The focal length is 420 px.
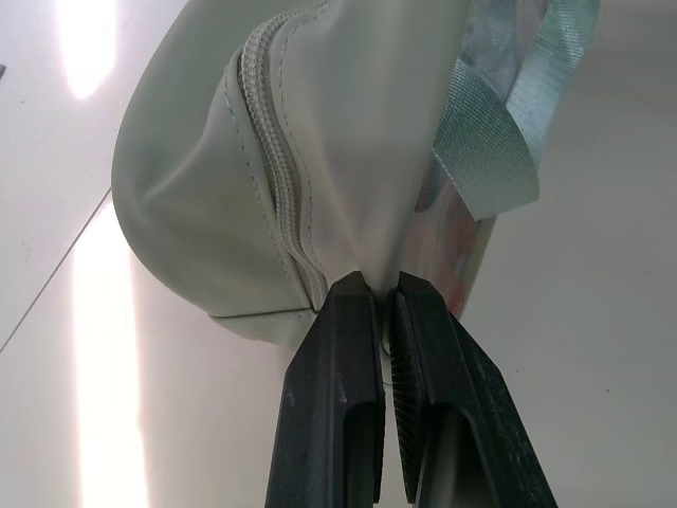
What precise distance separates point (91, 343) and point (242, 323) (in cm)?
17.1

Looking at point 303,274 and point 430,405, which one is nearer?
point 430,405

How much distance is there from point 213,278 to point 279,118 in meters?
0.05

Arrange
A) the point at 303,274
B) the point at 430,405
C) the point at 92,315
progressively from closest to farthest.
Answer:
the point at 430,405 → the point at 303,274 → the point at 92,315

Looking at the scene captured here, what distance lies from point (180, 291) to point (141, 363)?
14.3 centimetres

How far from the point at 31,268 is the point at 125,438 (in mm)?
157

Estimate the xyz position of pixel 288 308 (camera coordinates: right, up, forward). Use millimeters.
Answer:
(-16, -17, 135)

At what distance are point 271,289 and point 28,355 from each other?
23.6 centimetres

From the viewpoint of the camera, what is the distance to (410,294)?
0.263ft

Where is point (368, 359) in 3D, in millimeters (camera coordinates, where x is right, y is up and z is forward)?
(5, -17, 67)

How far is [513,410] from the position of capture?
0.207 feet

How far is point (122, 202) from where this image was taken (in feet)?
0.38

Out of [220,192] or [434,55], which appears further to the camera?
[220,192]

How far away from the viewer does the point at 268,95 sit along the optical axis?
0.09 meters

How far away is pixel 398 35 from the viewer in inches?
3.18

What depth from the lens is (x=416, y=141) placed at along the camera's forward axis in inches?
3.03

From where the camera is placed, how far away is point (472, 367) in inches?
2.64

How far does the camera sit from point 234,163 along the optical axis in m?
0.10

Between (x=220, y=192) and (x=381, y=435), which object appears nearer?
(x=381, y=435)

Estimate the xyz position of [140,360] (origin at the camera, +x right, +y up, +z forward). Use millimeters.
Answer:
(-117, -62, 245)

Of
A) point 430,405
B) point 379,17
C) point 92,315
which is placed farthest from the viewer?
point 92,315

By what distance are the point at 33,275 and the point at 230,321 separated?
0.24m

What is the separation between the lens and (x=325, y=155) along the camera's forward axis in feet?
0.28
